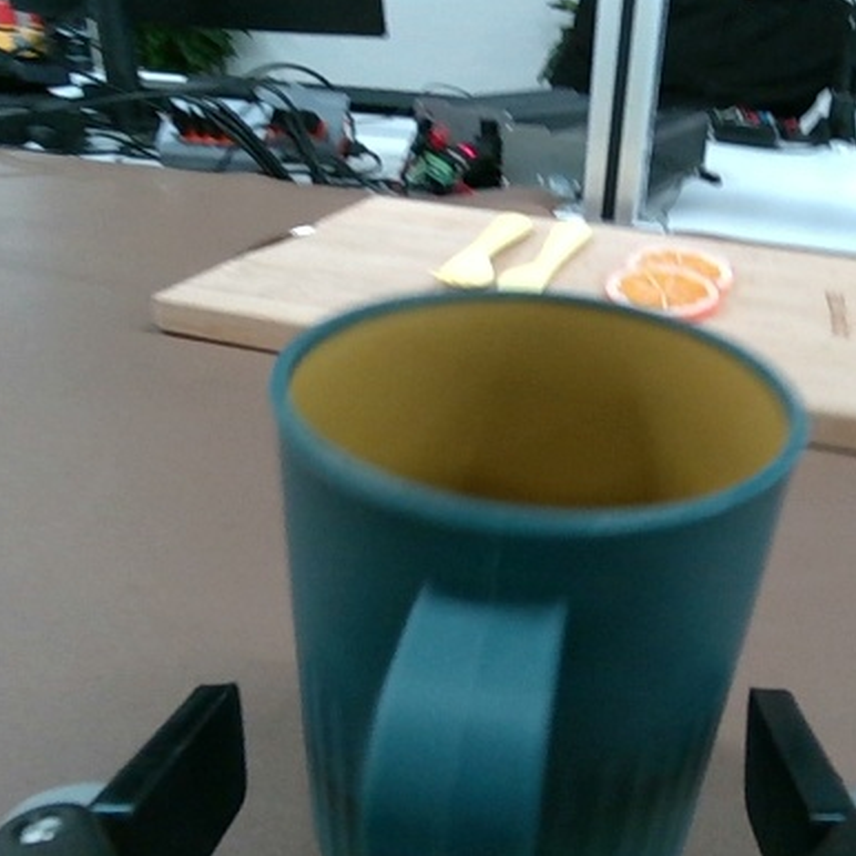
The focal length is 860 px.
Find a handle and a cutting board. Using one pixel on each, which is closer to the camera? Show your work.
Handle: at (455, 763), depth ≈ 9.2 cm
Cutting board: at (803, 309), depth ≈ 43.2 cm
Depths: 9.2 < 43.2
Closer: handle
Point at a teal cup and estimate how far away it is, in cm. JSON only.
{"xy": [533, 482], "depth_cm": 18.1}
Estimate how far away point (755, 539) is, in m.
0.120
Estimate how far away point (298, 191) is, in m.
0.666
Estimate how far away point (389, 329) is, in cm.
16.1
